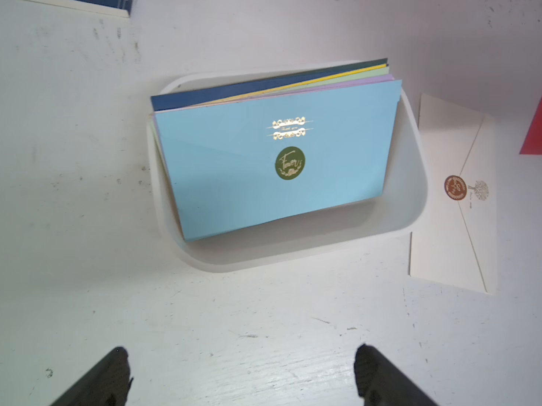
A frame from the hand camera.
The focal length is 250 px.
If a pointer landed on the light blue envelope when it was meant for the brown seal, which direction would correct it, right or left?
Right.
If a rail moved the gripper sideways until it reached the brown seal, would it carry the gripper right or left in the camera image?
Right.
